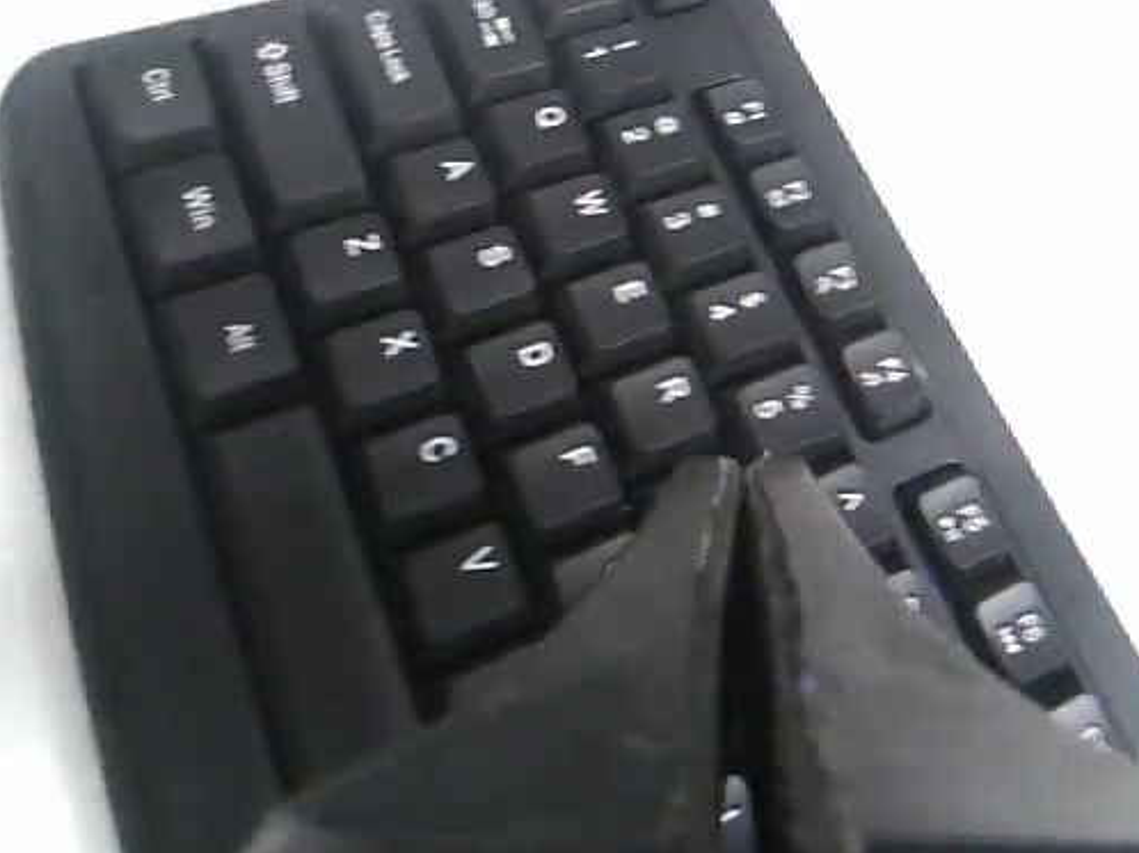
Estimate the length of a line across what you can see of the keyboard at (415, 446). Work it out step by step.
Physical size ≈ 14.7 cm
Opposite edges: (51, 516), (956, 343)
Size in the image = √((956 − 51)² + (516 − 343)²) = 921 px
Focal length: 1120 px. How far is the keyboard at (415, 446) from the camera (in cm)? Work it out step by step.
Depth = focal length × physical size / size in the image = 1120 × 14.7 / 921 = 17.9 cm
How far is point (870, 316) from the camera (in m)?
0.202
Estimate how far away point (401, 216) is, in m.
0.190
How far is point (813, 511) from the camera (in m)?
0.102
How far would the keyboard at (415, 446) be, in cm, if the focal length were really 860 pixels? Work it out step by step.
Depth = focal length × physical size / size in the image = 860 × 14.7 / 921 = 13.7 cm
